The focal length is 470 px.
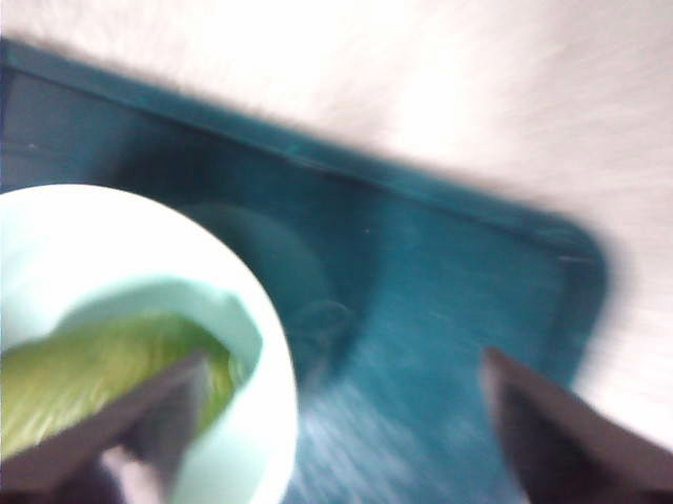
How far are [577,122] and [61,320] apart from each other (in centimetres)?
18.4

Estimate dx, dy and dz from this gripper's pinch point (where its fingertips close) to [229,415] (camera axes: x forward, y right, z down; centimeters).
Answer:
(2.7, -3.7, 2.3)

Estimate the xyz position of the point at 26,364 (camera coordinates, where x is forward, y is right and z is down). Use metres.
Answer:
(0.134, -0.090, 0.032)

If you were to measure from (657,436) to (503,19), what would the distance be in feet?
0.537

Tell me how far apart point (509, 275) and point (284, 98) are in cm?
10.4

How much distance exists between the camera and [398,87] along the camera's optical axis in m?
0.170

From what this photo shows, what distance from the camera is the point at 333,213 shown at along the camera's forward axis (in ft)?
0.568

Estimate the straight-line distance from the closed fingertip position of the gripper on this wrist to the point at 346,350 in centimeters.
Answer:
5.4

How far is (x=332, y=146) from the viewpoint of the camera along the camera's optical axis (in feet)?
0.556

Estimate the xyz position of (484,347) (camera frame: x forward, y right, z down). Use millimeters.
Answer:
(173, 51, 35)

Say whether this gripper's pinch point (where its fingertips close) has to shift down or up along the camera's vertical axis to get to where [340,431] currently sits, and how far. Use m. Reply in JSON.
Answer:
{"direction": "down", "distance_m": 0.038}

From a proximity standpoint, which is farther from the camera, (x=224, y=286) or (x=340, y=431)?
(x=340, y=431)

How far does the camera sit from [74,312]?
148 millimetres

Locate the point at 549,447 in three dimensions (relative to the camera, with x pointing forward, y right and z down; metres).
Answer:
(0.089, 0.038, 0.037)

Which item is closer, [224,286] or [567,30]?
[224,286]

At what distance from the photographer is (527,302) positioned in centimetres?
17.1

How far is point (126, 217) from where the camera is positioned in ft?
0.429

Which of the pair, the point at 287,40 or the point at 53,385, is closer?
the point at 53,385

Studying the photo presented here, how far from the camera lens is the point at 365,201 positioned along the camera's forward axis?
17.2 centimetres

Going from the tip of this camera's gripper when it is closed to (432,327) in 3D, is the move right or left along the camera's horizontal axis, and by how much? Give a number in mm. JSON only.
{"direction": "right", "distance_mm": 31}

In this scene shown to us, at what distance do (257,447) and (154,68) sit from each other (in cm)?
13.6

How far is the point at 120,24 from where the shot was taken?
0.173 meters

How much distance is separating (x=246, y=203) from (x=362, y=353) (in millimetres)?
70

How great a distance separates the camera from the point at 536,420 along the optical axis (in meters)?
0.092

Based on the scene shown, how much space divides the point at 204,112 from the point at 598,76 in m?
0.139
